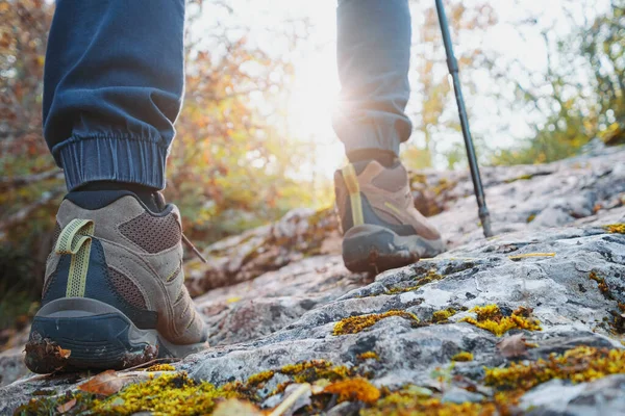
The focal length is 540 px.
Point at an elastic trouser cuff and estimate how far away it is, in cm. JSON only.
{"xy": [111, 160], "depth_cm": 45.4}
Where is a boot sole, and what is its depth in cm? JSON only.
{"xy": [92, 339], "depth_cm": 41.7}
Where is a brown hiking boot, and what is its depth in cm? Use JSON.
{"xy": [114, 287], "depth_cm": 44.7}
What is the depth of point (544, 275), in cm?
42.3
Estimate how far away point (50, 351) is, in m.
0.41
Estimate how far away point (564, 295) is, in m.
0.40
